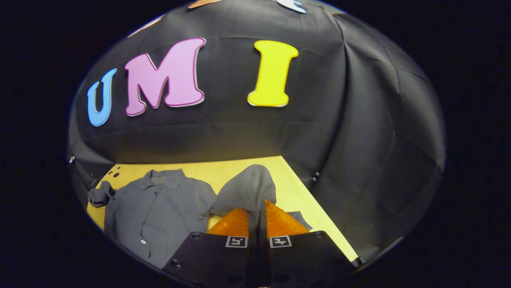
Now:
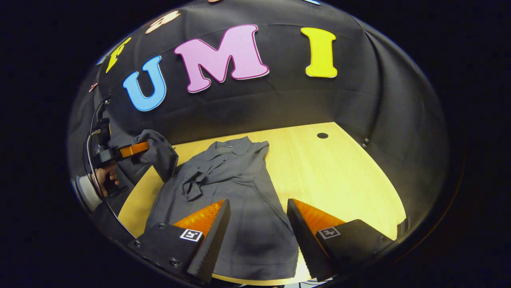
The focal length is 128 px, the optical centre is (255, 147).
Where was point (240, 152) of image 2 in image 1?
[172, 186]
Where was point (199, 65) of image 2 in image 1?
[138, 85]
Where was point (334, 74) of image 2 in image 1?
[284, 102]
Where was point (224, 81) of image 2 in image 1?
[158, 107]
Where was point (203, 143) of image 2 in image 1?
[142, 169]
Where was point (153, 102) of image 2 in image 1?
[101, 118]
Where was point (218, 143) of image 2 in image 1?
[154, 172]
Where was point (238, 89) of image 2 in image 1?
[173, 116]
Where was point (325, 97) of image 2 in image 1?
[271, 129]
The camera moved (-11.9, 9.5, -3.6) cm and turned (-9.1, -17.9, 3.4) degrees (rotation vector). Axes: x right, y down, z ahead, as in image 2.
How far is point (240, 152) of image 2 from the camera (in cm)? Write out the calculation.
In image 1: (172, 186)
Lens distortion: too large to triangulate
Estimated depth ≈ 54.7 cm
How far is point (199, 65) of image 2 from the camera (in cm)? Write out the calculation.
In image 1: (138, 85)
Lens distortion: too large to triangulate
Estimated depth ≈ 38.4 cm
